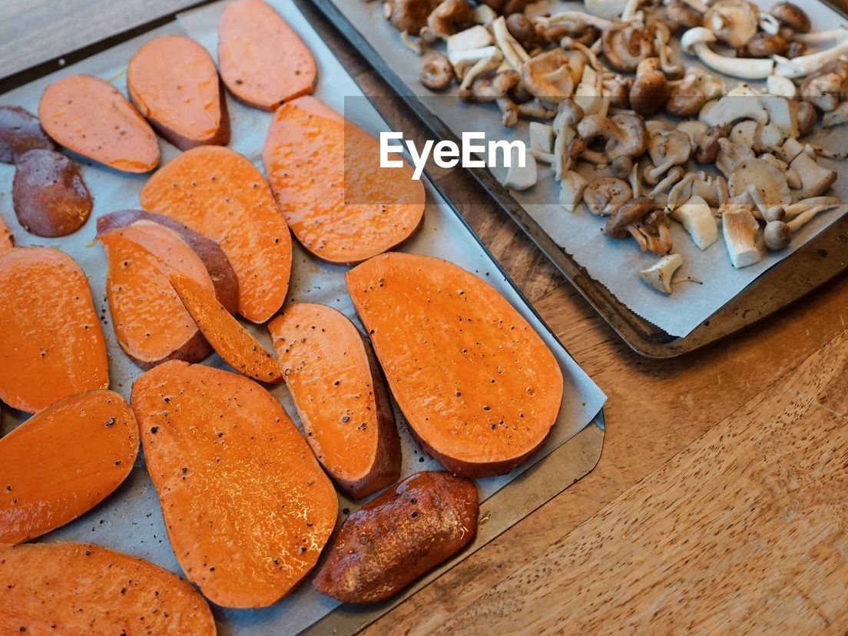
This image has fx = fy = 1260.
Relative to the camera, is the sliced sweet potato seen at (233, 483) farther off than the mushroom cap seen at (554, 74)? -> no
Camera distance of the oyster mushroom slice seen at (723, 61) in inches? -> In this image, the depth of the oyster mushroom slice seen at (723, 61) is roughly 28.5 inches.
Please determine whether the surface at (746, 397) is closer to the camera than the pile of mushrooms. -> yes
So how far is the surface at (511, 153) from the surface at (746, 397) in inches? -> The surface at (746, 397) lies at a distance from the surface at (511, 153) of about 7.2 inches.
the camera and the surface at (511, 153) less than 14 inches apart? -> no
How far is the surface at (784, 405) from where the picture was taken in inches? -> Relative to the camera, the surface at (784, 405) sits at a depth of 23.0 inches.
How far is the pile of mushrooms seen at (625, 66) located from the sliced sweet potato seen at (233, 483) in inches? -> Measured in 3D, the distance from the pile of mushrooms seen at (625, 66) to the sliced sweet potato seen at (233, 483) is 12.5 inches.
